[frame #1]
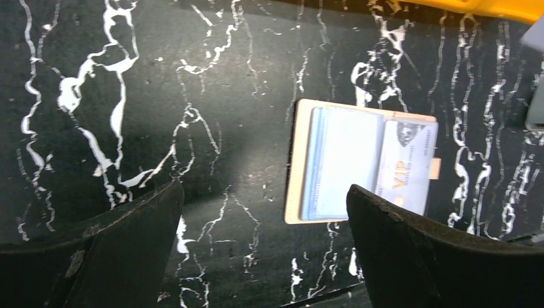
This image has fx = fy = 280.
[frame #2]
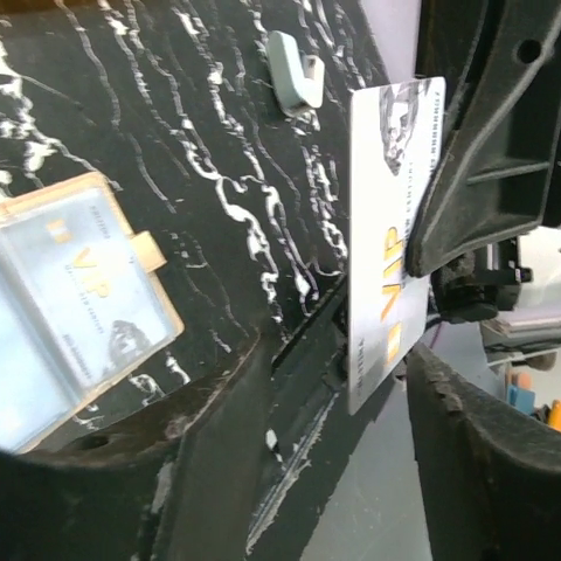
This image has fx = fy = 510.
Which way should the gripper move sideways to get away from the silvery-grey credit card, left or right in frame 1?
Left.
